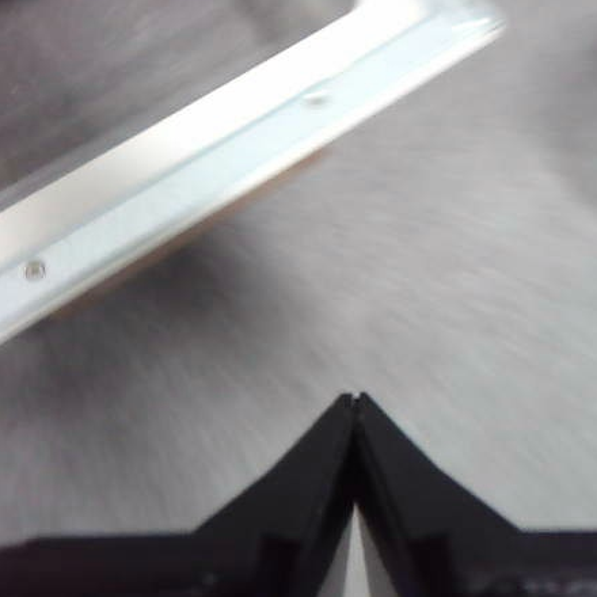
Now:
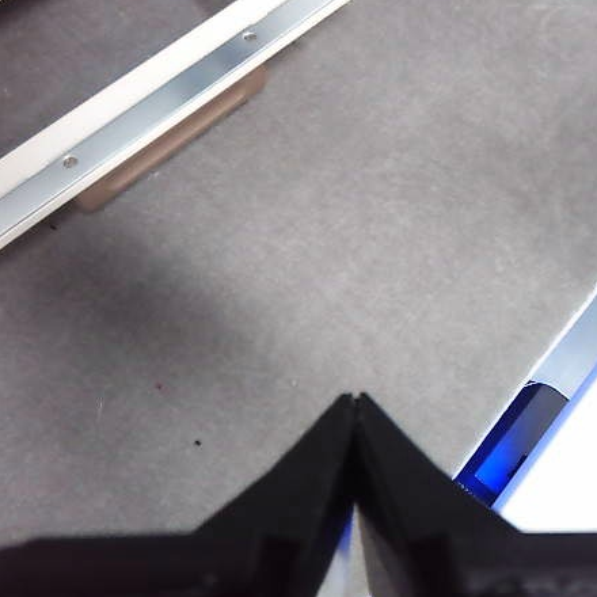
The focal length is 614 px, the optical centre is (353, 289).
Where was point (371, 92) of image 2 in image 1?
[464, 177]
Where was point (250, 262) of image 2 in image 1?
[277, 412]
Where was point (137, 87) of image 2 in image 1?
[148, 162]
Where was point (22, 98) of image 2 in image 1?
out of view
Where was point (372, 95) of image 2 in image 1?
[466, 181]
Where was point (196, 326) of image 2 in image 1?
[192, 503]
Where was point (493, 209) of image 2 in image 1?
out of view
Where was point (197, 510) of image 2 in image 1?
out of view
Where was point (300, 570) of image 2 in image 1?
on the gripper
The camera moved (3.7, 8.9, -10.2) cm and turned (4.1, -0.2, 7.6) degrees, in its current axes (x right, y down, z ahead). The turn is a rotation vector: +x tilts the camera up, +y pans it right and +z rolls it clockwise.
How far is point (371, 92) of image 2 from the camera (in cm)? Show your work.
Match in image 1: (464, 177)
Lens distortion: small
Corrected for the turn = (464, 177) rotated by (-4.1, 0.2, -7.6) degrees = (452, 208)
Shift in y = 208 - 92 = 116 px
Pixels from centre = 208 - 289 = -81 px
Depth = (focal length · move down - pixels from centre · move ahead) / shift = (614 · 8.9 - (-81) · (-10.2)) / 116 = (5464.6 - 826.2) / 116 = 4638.4 / 116 = 40.0 cm
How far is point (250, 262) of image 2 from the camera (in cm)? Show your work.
Match in image 1: (277, 412)
Lens distortion: small
Corrected for the turn = (277, 412) rotated by (-4.1, 0.2, -7.6) degrees = (298, 467)
Shift in y = 467 - 262 = 205 px
Pixels from centre = 467 - 289 = 178 px
Depth = (focal length · move down - pixels from centre · move ahead) / shift = (614 · 8.9 - 178 · (-10.2)) / 205 = (5464.6 - (-1815.6)) / 205 = 7280.2 / 205 = 35.5 cm
